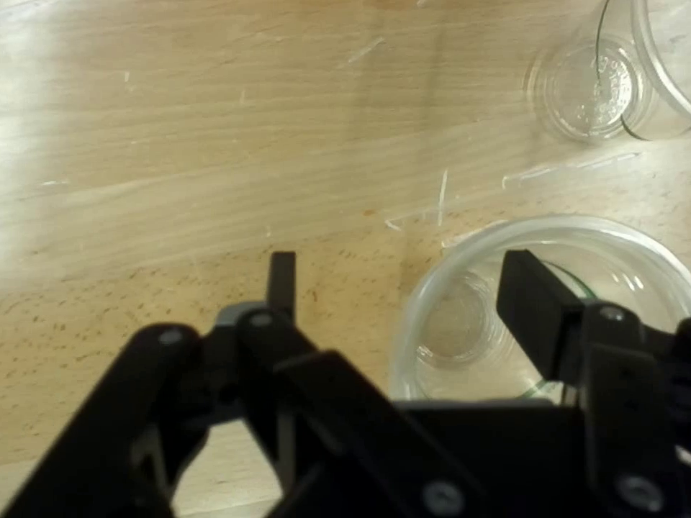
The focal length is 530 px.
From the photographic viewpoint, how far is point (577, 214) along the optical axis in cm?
25.3

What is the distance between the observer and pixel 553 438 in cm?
8.8

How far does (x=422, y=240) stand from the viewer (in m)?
0.250

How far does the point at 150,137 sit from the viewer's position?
24.5cm

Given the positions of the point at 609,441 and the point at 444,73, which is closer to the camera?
the point at 609,441

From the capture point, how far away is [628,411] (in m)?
0.085

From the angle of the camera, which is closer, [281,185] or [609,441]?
[609,441]

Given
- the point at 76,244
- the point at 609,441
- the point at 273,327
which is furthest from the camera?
the point at 76,244

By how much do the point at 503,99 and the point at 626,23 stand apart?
0.067 m

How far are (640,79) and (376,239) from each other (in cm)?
14.4

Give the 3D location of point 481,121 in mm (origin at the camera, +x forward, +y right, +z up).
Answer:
(250, 63, 64)

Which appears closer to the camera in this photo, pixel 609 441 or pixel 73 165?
pixel 609 441

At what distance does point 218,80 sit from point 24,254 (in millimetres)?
123

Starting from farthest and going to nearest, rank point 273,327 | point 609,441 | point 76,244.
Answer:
1. point 76,244
2. point 273,327
3. point 609,441

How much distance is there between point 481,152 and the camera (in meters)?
0.250

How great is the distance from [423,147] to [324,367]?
0.175 meters

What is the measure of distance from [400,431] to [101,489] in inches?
1.71

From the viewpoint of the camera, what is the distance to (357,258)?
9.74 inches

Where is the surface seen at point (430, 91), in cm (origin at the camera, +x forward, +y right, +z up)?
(24.9, 4.0, 7.8)

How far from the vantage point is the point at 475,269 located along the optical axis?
24.4cm

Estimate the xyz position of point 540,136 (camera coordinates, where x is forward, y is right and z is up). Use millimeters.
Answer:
(252, 91, 57)

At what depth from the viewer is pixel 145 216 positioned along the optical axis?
0.801 ft

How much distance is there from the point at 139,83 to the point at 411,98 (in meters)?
0.128
